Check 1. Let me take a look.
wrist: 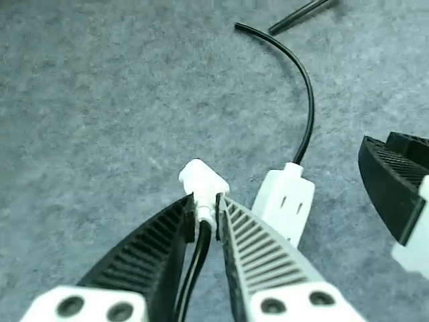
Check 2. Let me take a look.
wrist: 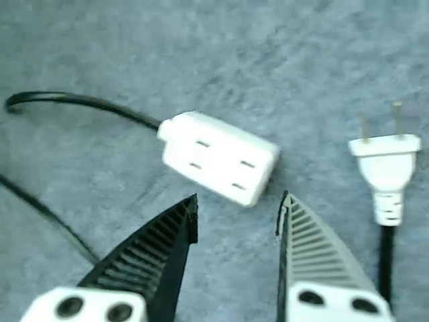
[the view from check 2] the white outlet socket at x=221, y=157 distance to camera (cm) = 13.8
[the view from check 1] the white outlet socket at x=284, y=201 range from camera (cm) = 18.1
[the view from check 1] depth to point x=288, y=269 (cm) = 8.7
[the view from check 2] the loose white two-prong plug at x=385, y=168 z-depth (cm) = 12.7
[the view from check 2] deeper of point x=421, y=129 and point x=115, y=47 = point x=115, y=47
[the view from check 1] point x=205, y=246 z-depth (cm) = 12.1
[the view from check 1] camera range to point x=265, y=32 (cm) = 21.7
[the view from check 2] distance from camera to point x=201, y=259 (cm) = 18.4
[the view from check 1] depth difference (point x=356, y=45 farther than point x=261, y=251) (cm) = 11.9
